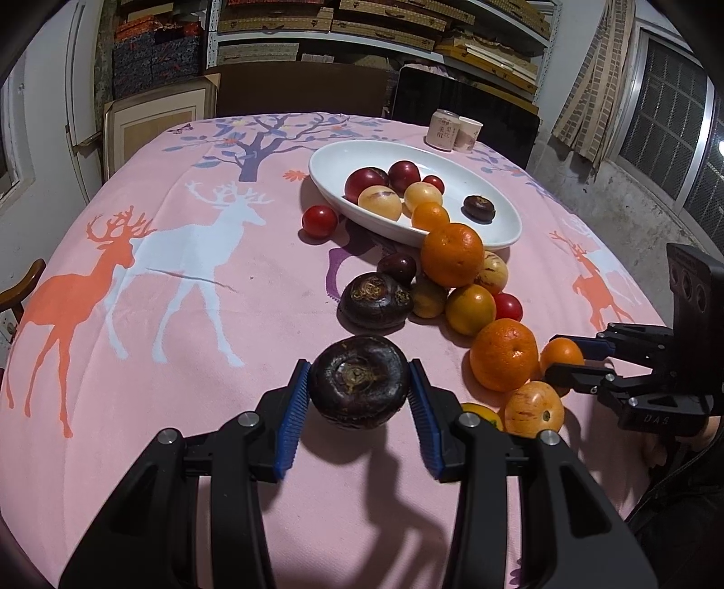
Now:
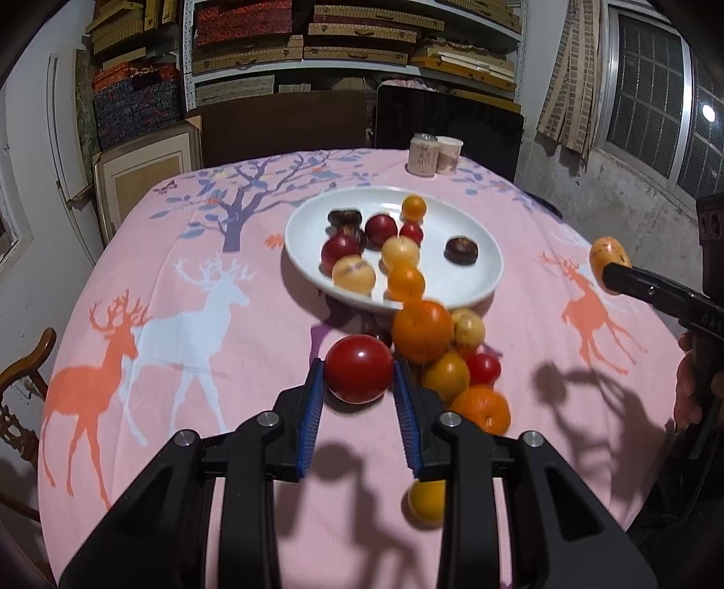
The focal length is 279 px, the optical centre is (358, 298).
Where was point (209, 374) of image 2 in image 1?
[212, 283]
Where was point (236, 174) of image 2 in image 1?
[255, 123]
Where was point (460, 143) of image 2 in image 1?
[480, 125]
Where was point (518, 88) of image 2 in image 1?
[538, 91]
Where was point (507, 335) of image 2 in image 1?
[524, 292]
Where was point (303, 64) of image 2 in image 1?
[330, 36]
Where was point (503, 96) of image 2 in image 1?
[523, 96]
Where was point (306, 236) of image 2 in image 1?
[329, 171]
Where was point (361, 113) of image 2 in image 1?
[380, 92]
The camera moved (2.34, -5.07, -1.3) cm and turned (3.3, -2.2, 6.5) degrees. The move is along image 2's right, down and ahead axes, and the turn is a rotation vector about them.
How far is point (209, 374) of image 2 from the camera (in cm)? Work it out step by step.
Same point in image 1: (212, 283)
Lens distortion: too large to triangulate
Estimated depth ≈ 20.2 cm
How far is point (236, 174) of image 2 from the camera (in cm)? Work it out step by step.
Same point in image 1: (255, 123)
Lens distortion: too large to triangulate
Estimated depth ≈ 52.8 cm
